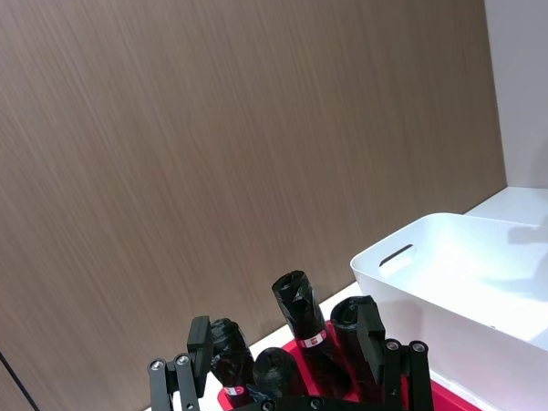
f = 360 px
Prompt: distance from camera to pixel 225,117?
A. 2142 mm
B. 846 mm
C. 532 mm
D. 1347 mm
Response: C

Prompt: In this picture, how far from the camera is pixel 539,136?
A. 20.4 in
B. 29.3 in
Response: B

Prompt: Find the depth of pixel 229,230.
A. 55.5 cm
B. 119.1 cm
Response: A

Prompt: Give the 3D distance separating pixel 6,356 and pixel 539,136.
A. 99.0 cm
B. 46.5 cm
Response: A

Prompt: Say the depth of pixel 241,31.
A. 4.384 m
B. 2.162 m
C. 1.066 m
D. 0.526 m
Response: D

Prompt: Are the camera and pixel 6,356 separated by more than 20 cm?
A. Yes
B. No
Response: A

